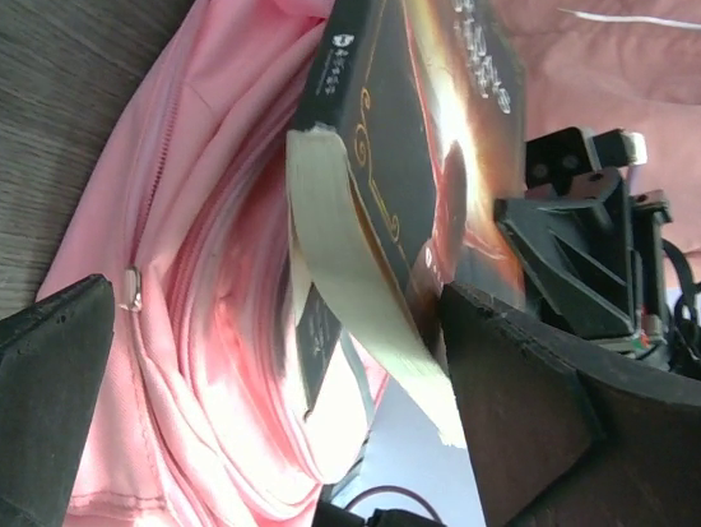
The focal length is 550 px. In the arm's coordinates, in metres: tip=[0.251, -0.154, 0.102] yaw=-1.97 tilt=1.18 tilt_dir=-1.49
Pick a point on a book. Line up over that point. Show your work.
Book: pixel (394, 144)
Spot straight below the gripper: (274, 290)
Error right in the image ≈ 0.012 m
Error up in the image ≈ 0.040 m
Image right, in the arm's axes = (cos(yaw), sin(yaw)) = (cos(-1.97), sin(-1.97)) = (-0.389, -0.921)
Image up, in the arm's axes = (-sin(yaw), cos(yaw)) = (0.921, -0.389)
Move = error right × image right + error up × image up = 0.012 × (-0.389, -0.921) + 0.040 × (0.921, -0.389) = (0.032, -0.027) m
New position = tip + move = (0.251, -0.154) + (0.032, -0.027) = (0.283, -0.181) m
Distance to move = √(0.032² + (-0.027)²) = 0.042 m
Lined up already (within 0.02 m)? 0.042 ≥ 0.02, so no
